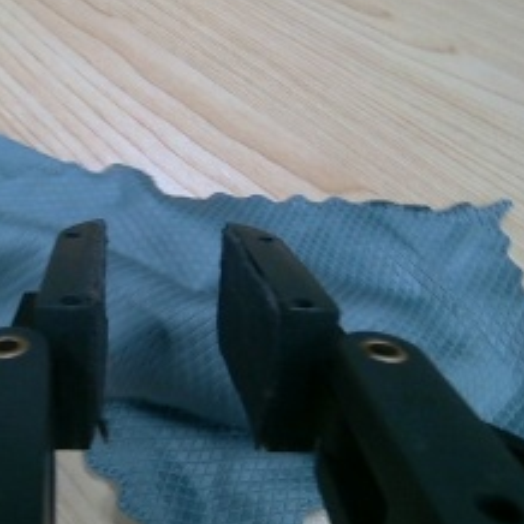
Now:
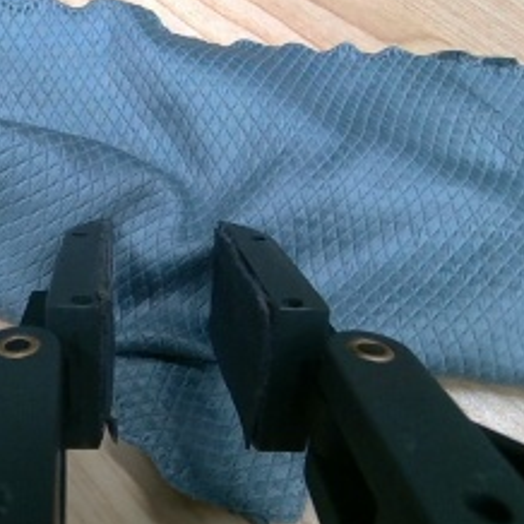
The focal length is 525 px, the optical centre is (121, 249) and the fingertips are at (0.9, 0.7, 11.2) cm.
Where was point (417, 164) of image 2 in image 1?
[351, 293]
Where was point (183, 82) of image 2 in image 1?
[176, 225]
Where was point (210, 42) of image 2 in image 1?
[194, 196]
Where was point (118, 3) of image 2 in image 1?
[126, 168]
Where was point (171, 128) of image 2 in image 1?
[167, 258]
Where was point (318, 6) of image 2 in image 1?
[275, 164]
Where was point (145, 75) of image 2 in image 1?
[147, 219]
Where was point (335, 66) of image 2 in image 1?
[289, 213]
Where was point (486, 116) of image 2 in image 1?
[405, 253]
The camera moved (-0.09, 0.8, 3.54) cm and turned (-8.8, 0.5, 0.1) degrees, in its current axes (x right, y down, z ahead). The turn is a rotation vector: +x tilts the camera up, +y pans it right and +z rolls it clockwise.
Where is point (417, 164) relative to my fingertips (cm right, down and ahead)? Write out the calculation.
Match in image 1: (351, 293)
Lens distortion: small
Corrected for the turn = (351, 293) rotated by (8.8, -0.5, -0.1) degrees = (345, 212)
Shift in x = 345 - 417 = -72 px
Pixels from centre = 345 - 121 = 224 px
Depth = (focal length × move right - pixels from centre × move ahead) / shift = (525 × (-0.09) - 224 × 3.54) / (-72) = (-47.25 - 792.96) / (-72) = -840.21 / (-72) = 11.7 cm
Right of the camera = (x - centre x) × depth / focal length = (417 - 121) × 11.7 / 525 = 6.6 cm
Down from the camera = (y - centre y) × depth / focal length = (164 - 249) × 11.7 / 525 = -1.9 cm
Offset = (right, down, depth) - fingertips = (6.6, -1.9, 11.7) - (0.9, 0.7, 11.2) = (5.7, -2.6, 0.5) cm
Would closing now pinch that exact spot? no
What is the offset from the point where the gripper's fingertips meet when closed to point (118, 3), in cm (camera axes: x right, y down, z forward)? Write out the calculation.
Match in image 1: (126, 168)
Lens distortion: small
Corrected for the turn = (126, 168) rotated by (8.8, -0.5, -0.1) degrees = (121, 83)
Shift in y = 83 - 3 = 80 px
Pixels from centre = 83 - 249 = -166 px
Depth = (focal length × move down - pixels from centre × move ahead) / shift = (525 × 0.8 - (-166) × 3.54) / 80 = (420 - (-587.64)) / 80 = 1007.64 / 80 = 12.6 cm
Right of the camera = (x - centre x) × depth / focal length = (118 - 121) × 12.6 / 525 = -0.1 cm
Down from the camera = (y - centre y) × depth / focal length = (3 - 249) × 12.6 / 525 = -5.9 cm
Offset = (right, down, depth) - fingertips = (-0.1, -5.9, 12.6) - (0.9, 0.7, 11.2) = (-1.0, -6.6, 1.4) cm
Would closing now pinch that exact spot? no
